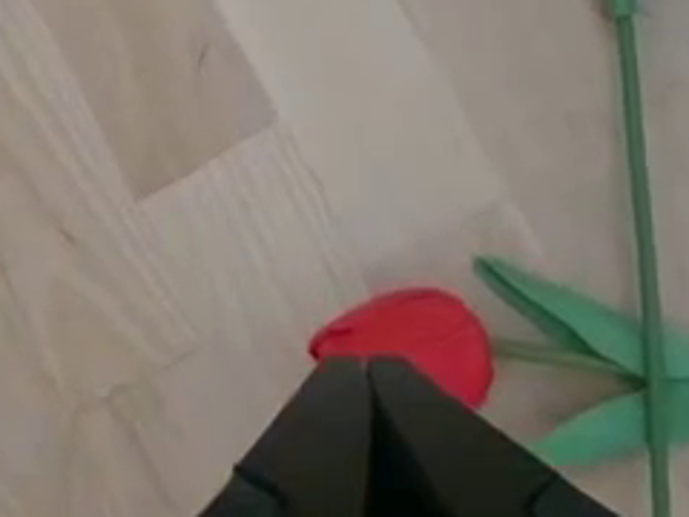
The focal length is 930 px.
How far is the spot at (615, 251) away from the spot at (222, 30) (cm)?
13 cm
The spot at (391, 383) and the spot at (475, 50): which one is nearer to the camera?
The spot at (391, 383)
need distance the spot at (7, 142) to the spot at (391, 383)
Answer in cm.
21 cm
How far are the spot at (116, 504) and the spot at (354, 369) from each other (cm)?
19 cm
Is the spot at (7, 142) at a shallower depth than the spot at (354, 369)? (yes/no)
No
